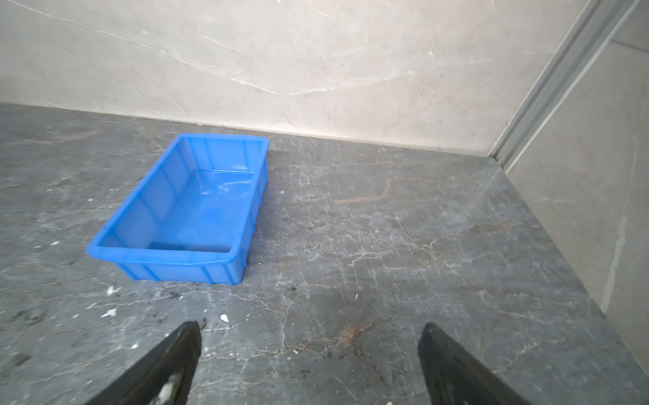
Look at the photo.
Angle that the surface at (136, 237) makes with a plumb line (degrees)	3
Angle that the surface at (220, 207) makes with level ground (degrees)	2
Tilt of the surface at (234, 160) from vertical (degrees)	3
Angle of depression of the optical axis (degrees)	45
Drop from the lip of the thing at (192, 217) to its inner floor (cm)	6
